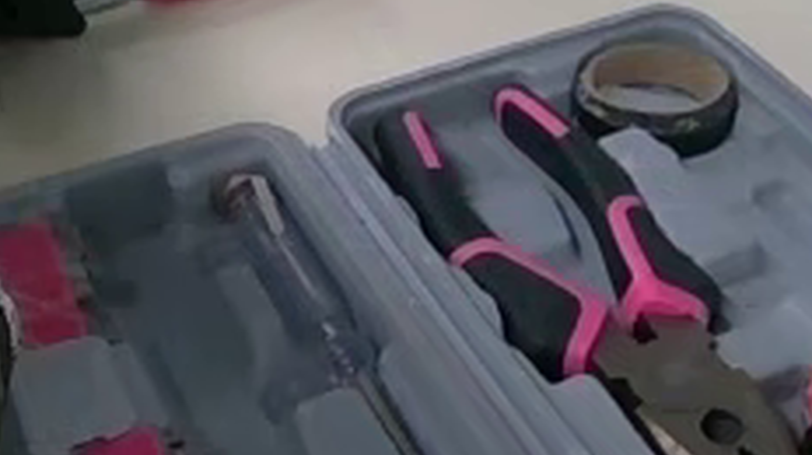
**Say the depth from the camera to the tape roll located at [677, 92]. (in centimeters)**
36.4 cm

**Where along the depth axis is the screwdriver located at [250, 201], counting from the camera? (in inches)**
13.5 in

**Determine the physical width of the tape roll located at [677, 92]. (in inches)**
1.7 in

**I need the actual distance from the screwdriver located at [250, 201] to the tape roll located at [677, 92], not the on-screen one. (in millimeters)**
117 mm

